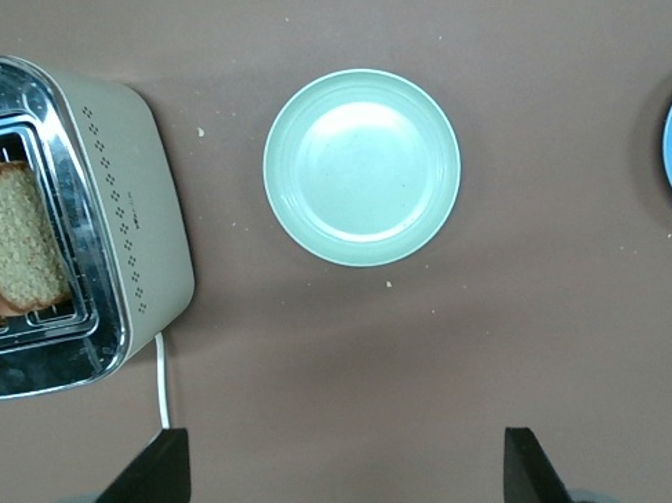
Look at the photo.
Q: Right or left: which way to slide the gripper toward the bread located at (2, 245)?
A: left
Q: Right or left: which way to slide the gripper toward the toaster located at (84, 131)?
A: left
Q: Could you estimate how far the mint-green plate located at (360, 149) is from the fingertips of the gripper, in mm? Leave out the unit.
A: 419
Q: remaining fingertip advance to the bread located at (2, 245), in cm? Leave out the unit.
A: 20.1
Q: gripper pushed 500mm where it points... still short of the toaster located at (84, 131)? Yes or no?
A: No.
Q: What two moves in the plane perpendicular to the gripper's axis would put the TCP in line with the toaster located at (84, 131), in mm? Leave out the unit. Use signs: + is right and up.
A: [-212, 120]
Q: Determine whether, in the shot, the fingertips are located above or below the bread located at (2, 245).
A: Below.
